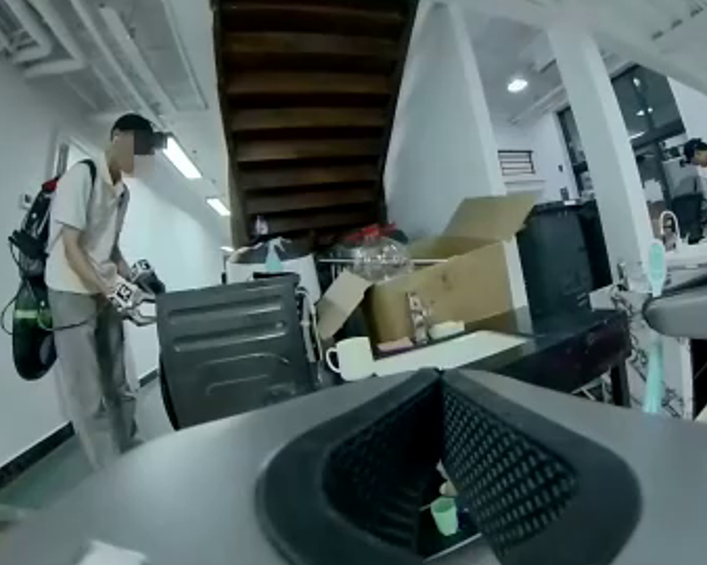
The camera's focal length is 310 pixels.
Input: How far is it from the spot at (693, 417) over to the spot at (572, 181), in m?
Output: approx. 5.82 m
Input: What is the depth value of the spot at (542, 103), in m?
Output: approx. 4.65 m
Input: Tell me: the white cup or the spot at (574, 176), which is nearer the camera? If something is missing from the image, reply none.
Output: the white cup
